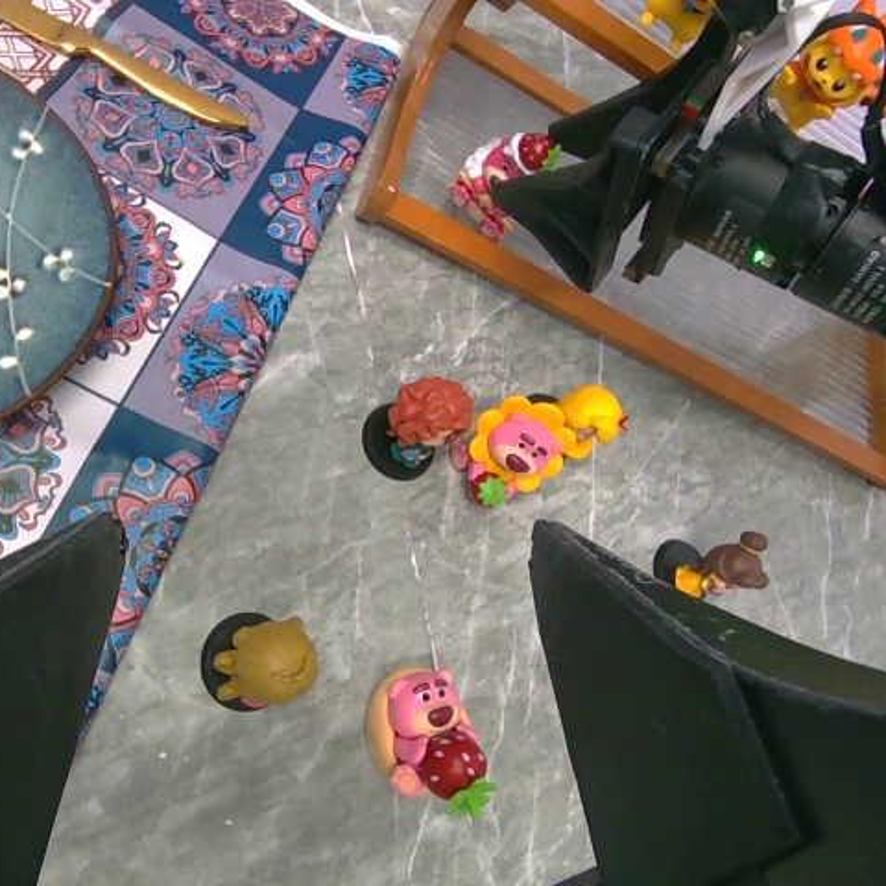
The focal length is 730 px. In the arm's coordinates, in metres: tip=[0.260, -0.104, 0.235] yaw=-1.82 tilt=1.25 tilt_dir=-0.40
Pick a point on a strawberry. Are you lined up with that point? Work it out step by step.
Strawberry: at (453, 766)
Spot straight below the gripper: (154, 627)
Error right in the picture ~ 0.133 m
Error up in the picture ~ -0.061 m
Picture right, in the arm's axes = (cos(yaw), sin(yaw)) = (cos(-1.82), sin(-1.82)) = (-0.247, -0.969)
Picture up, in the arm's axes = (-sin(yaw), cos(yaw)) = (0.969, -0.247)
Move = error right * picture right + error up * picture up = 0.133 * (-0.247, -0.969) + (-0.061) * (0.969, -0.247) = (-0.092, -0.114) m
Goal = tip + move = (0.260, -0.104) + (-0.092, -0.114) = (0.168, -0.218) m
Distance to move = sqrt((-0.092)**2 + (-0.114)**2) = 0.146 m
Lined up (within 0.02 m)? 0.146 >= 0.02, so no
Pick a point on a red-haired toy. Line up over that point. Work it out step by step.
Red-haired toy: at (432, 414)
Spot straight below the gripper: (154, 627)
Error right in the picture ~ 0.121 m
Error up in the picture ~ 0.108 m
Picture right, in the arm's axes = (cos(yaw), sin(yaw)) = (cos(-1.82), sin(-1.82)) = (-0.247, -0.969)
Picture up, in the arm's axes = (-sin(yaw), cos(yaw)) = (0.969, -0.247)
Move = error right * picture right + error up * picture up = 0.121 * (-0.247, -0.969) + 0.108 * (0.969, -0.247) = (0.075, -0.144) m
Goal = tip + move = (0.260, -0.104) + (0.075, -0.144) = (0.335, -0.248) m
Distance to move = sqrt(0.075**2 + (-0.144)**2) = 0.162 m
Already lined up (within 0.02 m)? 0.162 >= 0.02, so no
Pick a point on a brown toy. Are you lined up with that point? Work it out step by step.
Brown toy: at (728, 567)
Spot straight below the gripper: (154, 627)
Error right in the picture ~ 0.330 m
Error up in the picture ~ 0.047 m
Picture right, in the arm's axes = (cos(yaw), sin(yaw)) = (cos(-1.82), sin(-1.82)) = (-0.247, -0.969)
Picture up, in the arm's axes = (-sin(yaw), cos(yaw)) = (0.969, -0.247)
Move = error right * picture right + error up * picture up = 0.330 * (-0.247, -0.969) + 0.047 * (0.969, -0.247) = (-0.036, -0.331) m
Goal = tip + move = (0.260, -0.104) + (-0.036, -0.331) = (0.224, -0.435) m
Distance to move = sqrt((-0.036)**2 + (-0.331)**2) = 0.333 m
Lined up (within 0.02 m)? 0.333 >= 0.02, so no
